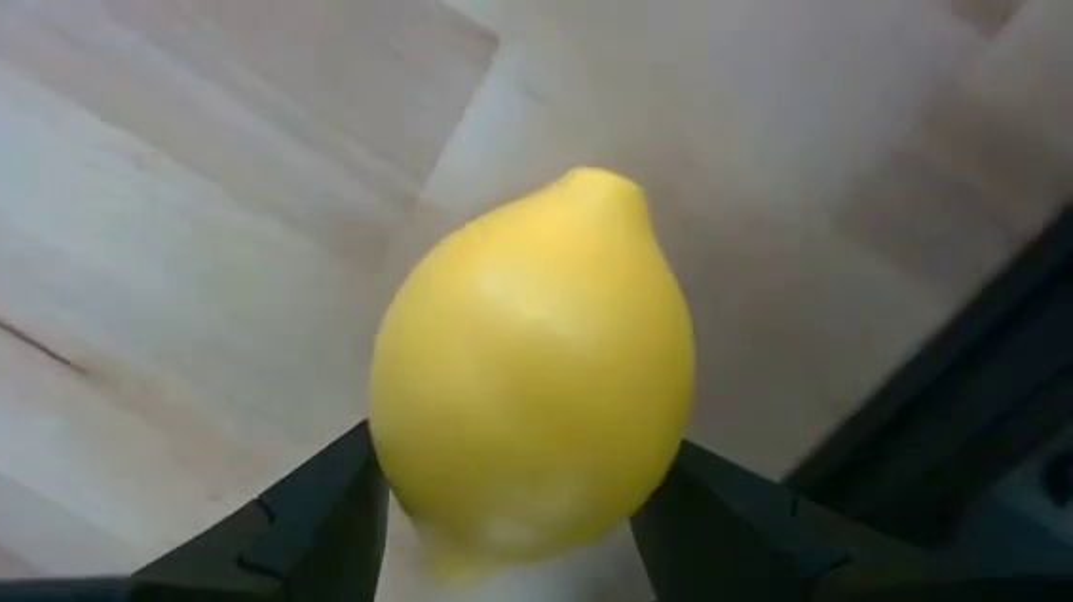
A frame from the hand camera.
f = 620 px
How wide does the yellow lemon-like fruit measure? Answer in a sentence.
The yellow lemon-like fruit measures 46 millimeters across.
